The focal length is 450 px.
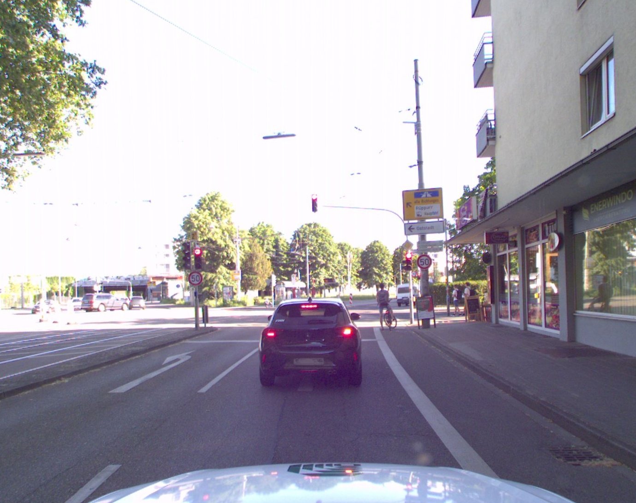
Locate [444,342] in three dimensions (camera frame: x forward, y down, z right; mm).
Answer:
(11735, 2418, 3355)

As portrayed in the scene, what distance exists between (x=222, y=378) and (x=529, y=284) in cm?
994

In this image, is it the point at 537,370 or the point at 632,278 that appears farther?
the point at 632,278

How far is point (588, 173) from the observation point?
7.59m

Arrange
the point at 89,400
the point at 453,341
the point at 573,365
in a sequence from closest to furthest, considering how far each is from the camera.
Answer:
the point at 89,400
the point at 573,365
the point at 453,341

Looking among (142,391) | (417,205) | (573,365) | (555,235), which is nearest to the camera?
(142,391)

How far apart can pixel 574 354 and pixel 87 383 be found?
9.04 m

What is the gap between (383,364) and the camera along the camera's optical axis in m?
9.30

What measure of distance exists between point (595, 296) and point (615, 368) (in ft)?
13.1

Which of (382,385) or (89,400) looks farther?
(382,385)

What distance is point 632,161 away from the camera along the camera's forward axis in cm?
698

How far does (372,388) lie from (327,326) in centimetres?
120

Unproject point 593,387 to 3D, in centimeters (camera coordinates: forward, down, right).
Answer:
(595, 184, 376)

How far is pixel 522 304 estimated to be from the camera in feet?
44.7

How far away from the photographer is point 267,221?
78.5 m

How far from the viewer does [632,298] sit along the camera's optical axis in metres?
9.09

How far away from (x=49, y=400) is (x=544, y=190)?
9.29 m

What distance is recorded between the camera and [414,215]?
1774 centimetres

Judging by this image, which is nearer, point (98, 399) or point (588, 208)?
point (98, 399)

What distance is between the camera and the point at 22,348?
13.5m

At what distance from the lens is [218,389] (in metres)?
7.00

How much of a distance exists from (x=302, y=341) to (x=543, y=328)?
831cm

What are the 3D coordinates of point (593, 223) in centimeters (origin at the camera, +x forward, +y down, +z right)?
(963, -56, 587)
